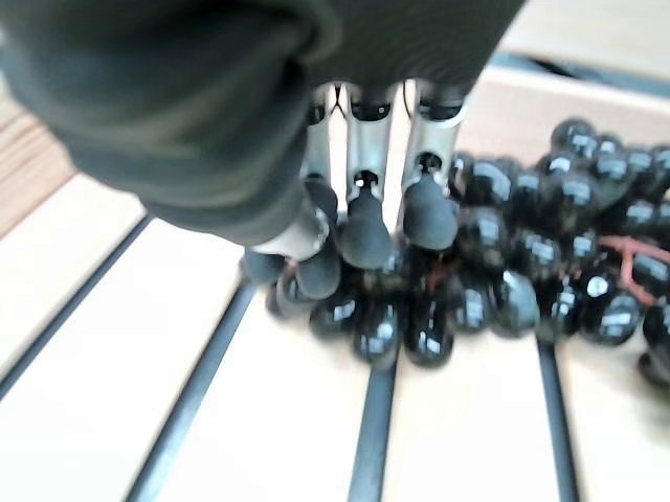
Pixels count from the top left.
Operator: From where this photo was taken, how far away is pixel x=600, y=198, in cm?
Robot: The estimated depth of pixel x=600, y=198 from the camera is 14.0 centimetres.
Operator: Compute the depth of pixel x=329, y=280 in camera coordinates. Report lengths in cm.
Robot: The estimated depth of pixel x=329, y=280 from the camera is 11.4 centimetres.
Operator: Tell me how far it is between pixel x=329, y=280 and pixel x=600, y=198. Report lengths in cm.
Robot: The distance of pixel x=329, y=280 from pixel x=600, y=198 is about 12.2 centimetres.
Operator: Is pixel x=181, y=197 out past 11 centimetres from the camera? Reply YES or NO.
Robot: NO
